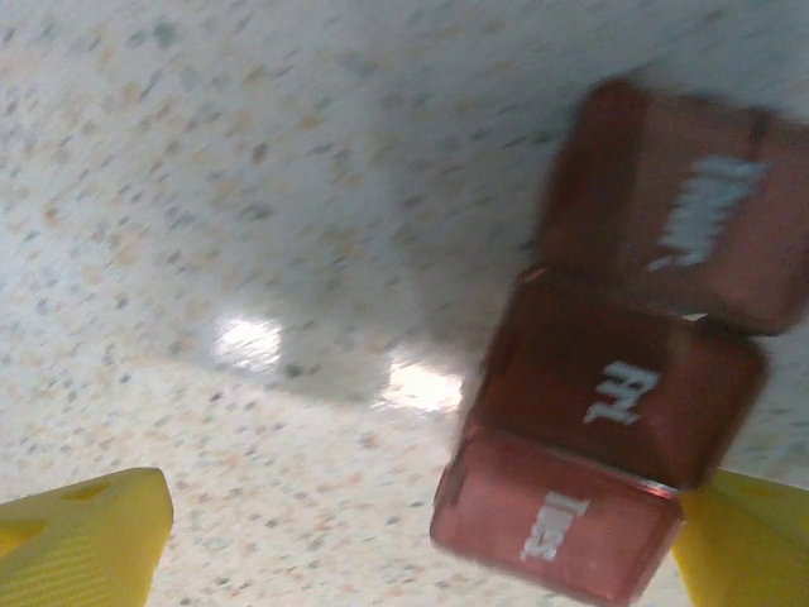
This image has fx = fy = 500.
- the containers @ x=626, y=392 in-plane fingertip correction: Right 1.3 inches, then up 1.1 inches
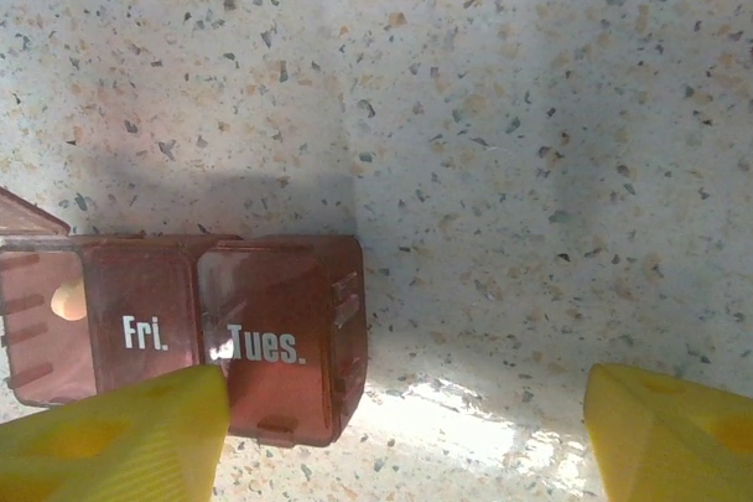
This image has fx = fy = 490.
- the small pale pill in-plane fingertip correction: Left 3.1 inches, then up 0.1 inches
